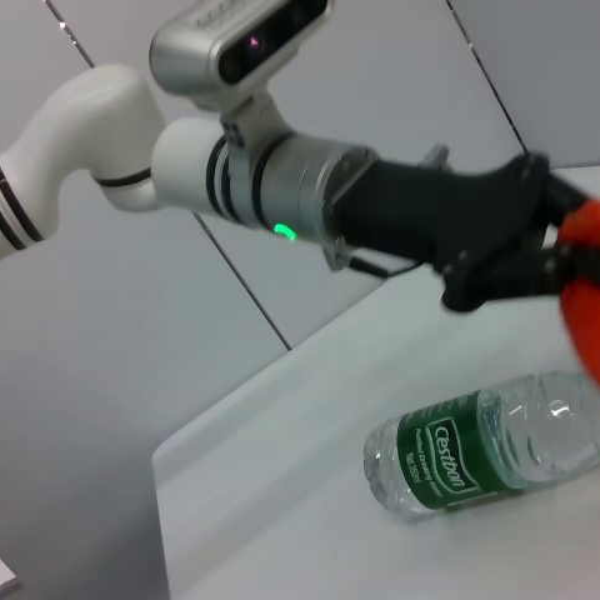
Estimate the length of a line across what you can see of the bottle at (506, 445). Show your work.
Physical size ≈ 5.7 cm
Edge pixels: (491, 388), (519, 490)
Size in the image = sqrt((519 - 491)^2 + (490 - 388)^2) = 106 px
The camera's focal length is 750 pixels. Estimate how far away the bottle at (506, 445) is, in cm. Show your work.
Depth = focal length * physical size / size in the image = 750 * 5.7 / 106 = 40.3 cm
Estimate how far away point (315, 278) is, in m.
0.922
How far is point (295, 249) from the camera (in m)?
0.909
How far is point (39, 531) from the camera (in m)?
0.843
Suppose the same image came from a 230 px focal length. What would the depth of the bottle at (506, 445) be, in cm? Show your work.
Depth = focal length * physical size / size in the image = 230 * 5.7 / 106 = 12.4 cm
